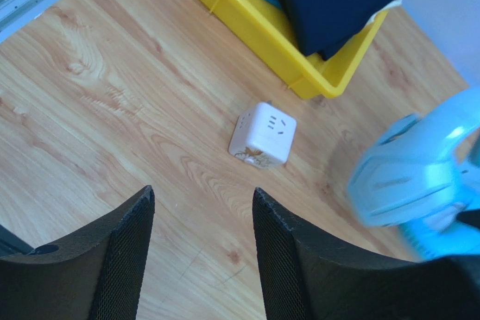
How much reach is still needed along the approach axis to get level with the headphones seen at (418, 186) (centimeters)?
Approx. 9.4 centimeters.

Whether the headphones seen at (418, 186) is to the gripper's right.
yes

